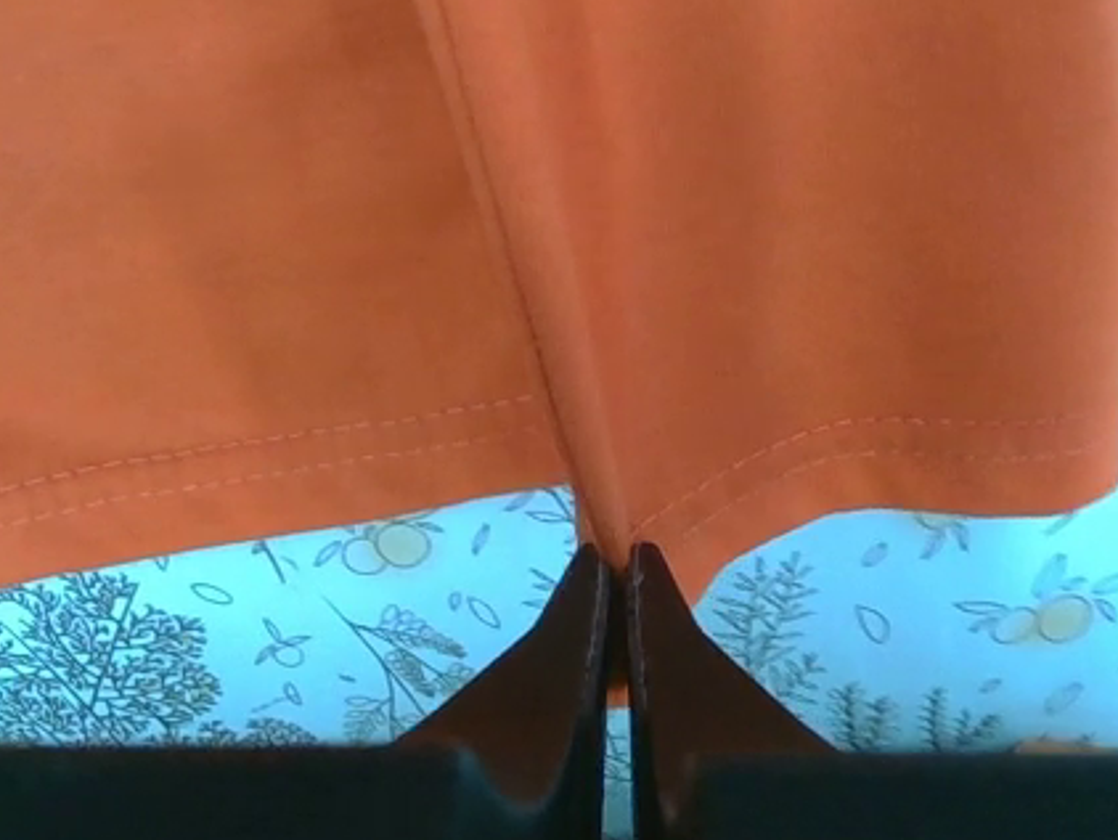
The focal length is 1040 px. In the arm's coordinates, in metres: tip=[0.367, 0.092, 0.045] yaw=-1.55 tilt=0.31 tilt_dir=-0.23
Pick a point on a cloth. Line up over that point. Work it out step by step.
Cloth: at (290, 155)
Where the gripper would land: (613, 508)
Gap right in the image ≈ -0.044 m
Gap up in the image ≈ 0.049 m
Image right, in the arm's axes = (cos(yaw), sin(yaw)) = (cos(-1.55), sin(-1.55)) = (0.021, -1.000)
Image up, in the arm's axes = (-sin(yaw), cos(yaw)) = (1.000, 0.021)
Move = gap right · image right + gap up · image up = -0.044 · (0.021, -1.000) + 0.049 · (1.000, 0.021) = (0.048, 0.045) m
Target = tip + move = (0.367, 0.092) + (0.048, 0.045) = (0.415, 0.137) m
Distance to move = √(0.048² + 0.045²) = 0.066 m
Lined up before moving (within 0.02 m)? 0.066 ≥ 0.02, so no
